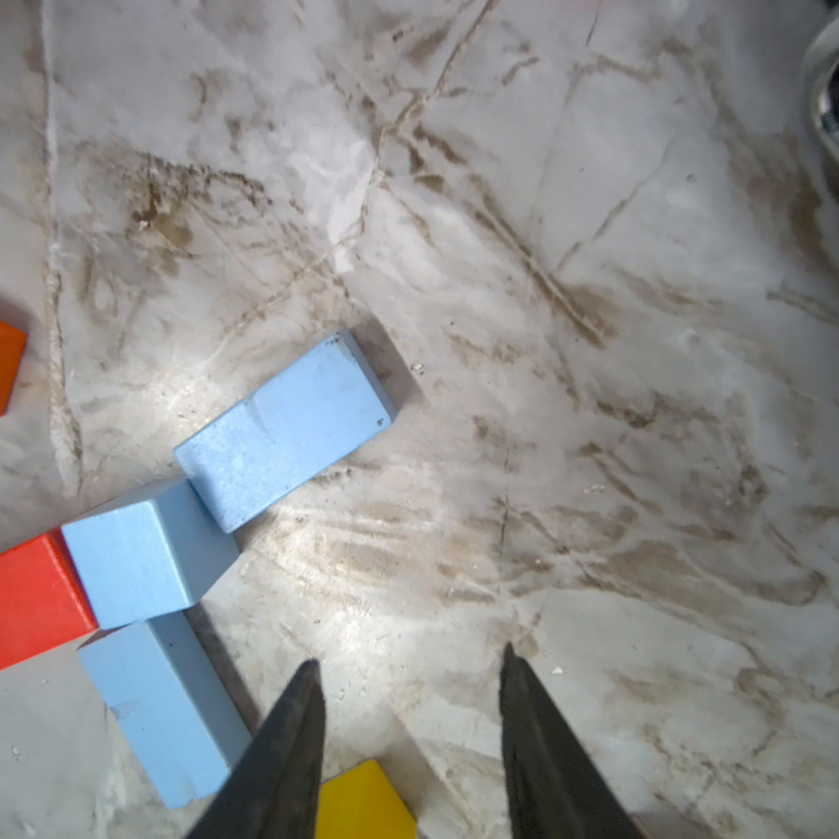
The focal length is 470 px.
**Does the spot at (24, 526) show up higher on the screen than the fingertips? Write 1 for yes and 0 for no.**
1.

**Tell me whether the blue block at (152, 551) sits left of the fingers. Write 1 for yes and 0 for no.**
1

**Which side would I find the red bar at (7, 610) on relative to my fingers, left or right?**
Left.

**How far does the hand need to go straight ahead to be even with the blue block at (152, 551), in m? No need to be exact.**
Around 0.03 metres.

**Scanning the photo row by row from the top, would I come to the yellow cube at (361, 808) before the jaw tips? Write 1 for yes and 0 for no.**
0.

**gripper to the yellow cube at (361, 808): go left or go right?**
Left.

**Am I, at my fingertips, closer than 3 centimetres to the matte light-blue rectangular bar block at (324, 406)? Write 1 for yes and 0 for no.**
0

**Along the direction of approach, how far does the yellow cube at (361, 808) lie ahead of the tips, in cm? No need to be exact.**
Around 2 centimetres.

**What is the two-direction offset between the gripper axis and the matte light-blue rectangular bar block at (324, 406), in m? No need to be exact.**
Left by 0.03 metres and up by 0.03 metres.

